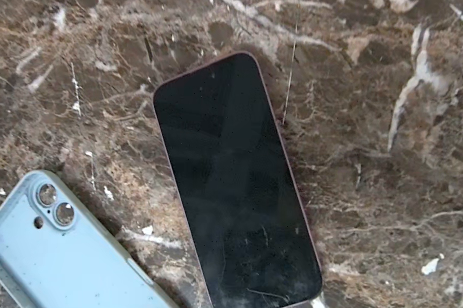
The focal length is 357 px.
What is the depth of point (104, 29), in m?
0.241
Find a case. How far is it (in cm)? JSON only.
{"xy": [84, 292], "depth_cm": 23.7}
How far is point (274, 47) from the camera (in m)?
0.224
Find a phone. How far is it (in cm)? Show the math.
Position in the image: (236, 186)
Endpoints: (182, 204), (291, 171)
Size in pixels = √((291 − 182)² + (204 − 171)²) = 114 px
Real size ≈ 7.0 cm
Distance from the camera = focal length × real size / size in pixels = 357 × 7.0 / 114 = 21.9 cm
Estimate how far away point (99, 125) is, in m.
0.240
